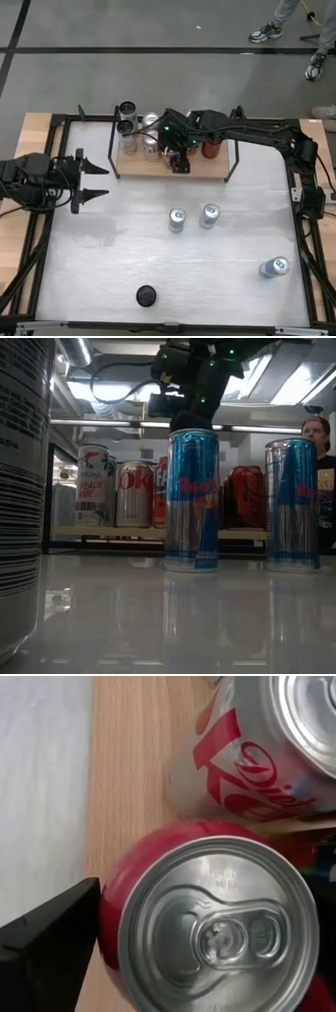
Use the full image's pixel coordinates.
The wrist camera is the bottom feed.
Input: Along the direction of approach, how far does the board @ x=126, y=779 lie ahead of the tips? (in centimetres) Roughly is fine.
Output: 11 cm.
Input: how far from the Diet Coke can @ x=308, y=741 are the gripper tips right now
(in centimetres) Roughly is fine.
Output: 6 cm.
Input: What distance is the red can @ x=210, y=928 from the robot's fingertips? (in centimetres) Roughly is fine.
Output: 3 cm.
Input: Gripper-to-board @ x=126, y=779 alignment offset, please. (in centimetres) Roughly is fine.
Output: Left 4 cm, up 3 cm.
